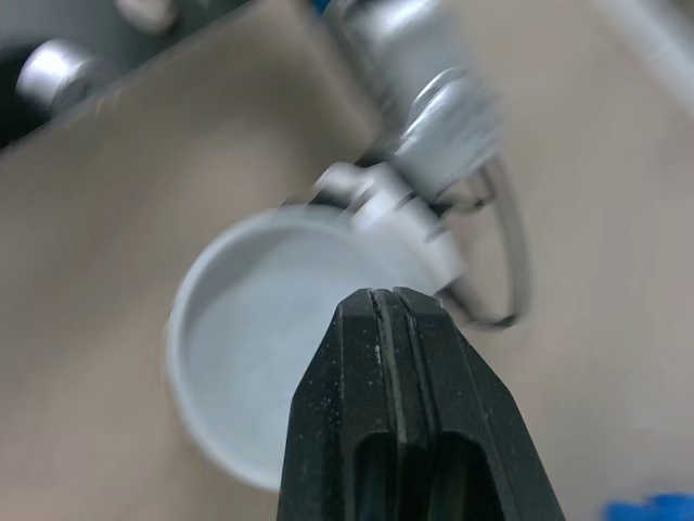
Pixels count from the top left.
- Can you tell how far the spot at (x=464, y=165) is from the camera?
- around 204 mm
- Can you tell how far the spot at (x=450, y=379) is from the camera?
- around 62 mm
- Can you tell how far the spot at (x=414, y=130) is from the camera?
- around 197 mm
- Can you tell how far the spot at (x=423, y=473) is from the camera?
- around 58 mm
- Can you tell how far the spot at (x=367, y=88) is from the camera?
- around 230 mm
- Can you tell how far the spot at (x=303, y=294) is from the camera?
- around 133 mm
